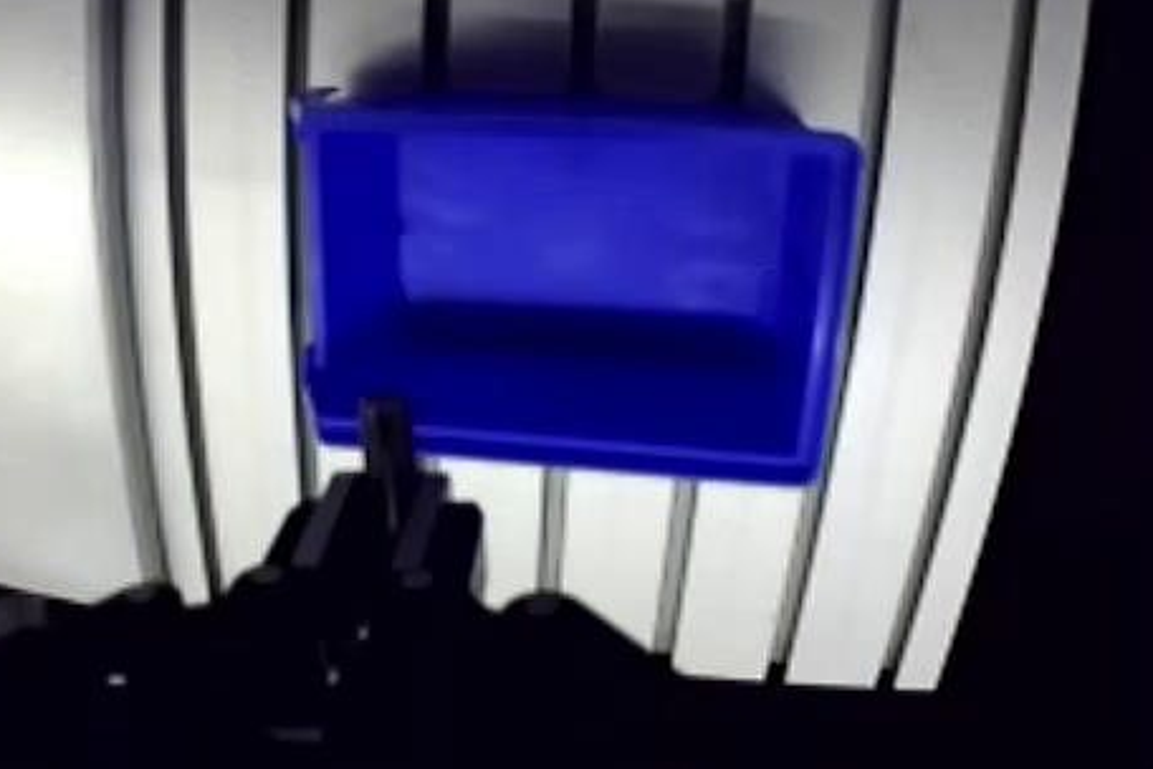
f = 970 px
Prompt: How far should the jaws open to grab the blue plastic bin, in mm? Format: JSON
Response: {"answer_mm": 104}

